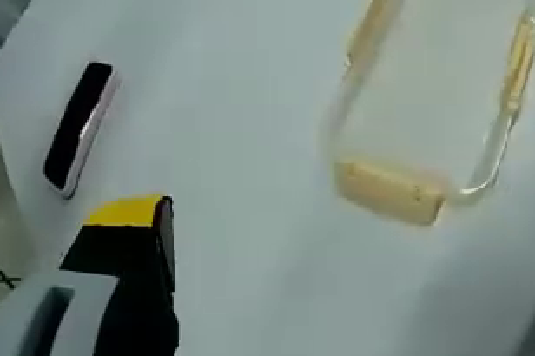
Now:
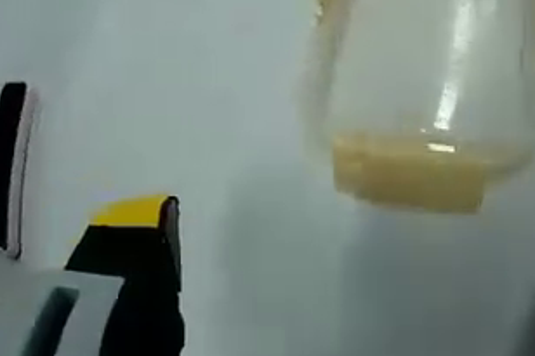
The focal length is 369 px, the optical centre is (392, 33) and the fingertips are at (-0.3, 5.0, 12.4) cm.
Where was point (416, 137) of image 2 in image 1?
[396, 166]
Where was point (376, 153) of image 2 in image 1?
[365, 169]
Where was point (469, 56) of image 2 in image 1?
[454, 117]
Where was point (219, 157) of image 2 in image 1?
[256, 157]
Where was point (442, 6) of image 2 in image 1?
[444, 77]
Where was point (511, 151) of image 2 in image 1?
[463, 191]
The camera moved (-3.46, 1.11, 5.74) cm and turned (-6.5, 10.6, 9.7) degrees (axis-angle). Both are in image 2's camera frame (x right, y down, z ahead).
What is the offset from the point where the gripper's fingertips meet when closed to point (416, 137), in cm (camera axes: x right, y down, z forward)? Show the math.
Match in image 1: (396, 166)
Lens distortion: small
Without the rotation = (396, 166) rotated by (6.5, -10.6, -9.7) degrees = (347, 125)
Parallax in x = 347 - 416 = -69 px
Pixels from centre = 347 - 392 = -45 px
Depth = (focal length * move right - pixels from centre * move ahead) / parallax = (369 * (-3.46) - (-45) * 5.74) / (-69) = (-1276.74 - (-258.3)) / (-69) = -1018.44 / (-69) = 14.8 cm
Right of the camera = (x - centre x) * depth / focal length = (416 - 392) * 14.8 / 369 = 1.0 cm
Down from the camera = (y - centre y) * depth / focal length = (137 - 33) * 14.8 / 369 = 4.2 cm
Offset = (right, down, depth) - fingertips = (1.0, 4.2, 14.8) - (-0.3, 5.0, 12.4) = (1.3, -0.8, 2.4) cm
Between the fingers? no
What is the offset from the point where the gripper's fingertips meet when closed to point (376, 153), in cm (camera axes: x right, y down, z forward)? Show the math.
Match in image 1: (365, 169)
Lens distortion: small
Without the rotation = (365, 169) rotated by (6.5, -10.6, -9.7) degrees = (317, 134)
Parallax in x = 317 - 376 = -59 px
Pixels from centre = 317 - 392 = -75 px
Depth = (focal length * move right - pixels from centre * move ahead) / parallax = (369 * (-3.46) - (-75) * 5.74) / (-59) = (-1276.74 - (-430.5)) / (-59) = -846.24 / (-59) = 14.3 cm
Right of the camera ~ -0.7 cm
Down from the camera ~ 4.9 cm
Offset = (right, down, depth) - fingertips = (-0.7, 4.9, 14.3) - (-0.3, 5.0, 12.4) = (-0.4, -0.1, 1.9) cm
Between the fingers? no
